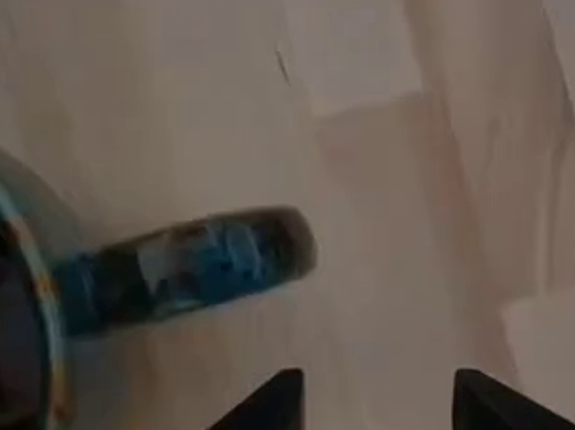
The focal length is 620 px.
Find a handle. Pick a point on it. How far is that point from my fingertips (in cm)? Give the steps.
Where the fingertips would meet: at (391, 403), depth ~ 11.0 cm
Handle: at (187, 265), depth ~ 9.9 cm
Forward = object depth - fingertip depth = 9.9 - 11.0 = -1.1 cm
Right of the fingertips ~ -3.4 cm
Down from the fingertips ~ -2.4 cm
Distance = sqrt(forward**2 + right**2 + down**2) = sqrt((-1.1)**2 + (-3.4)**2 + (-2.4)**2) = 4.3 cm
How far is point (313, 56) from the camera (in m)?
0.21
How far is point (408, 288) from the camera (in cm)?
21.0
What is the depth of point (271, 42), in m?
0.20
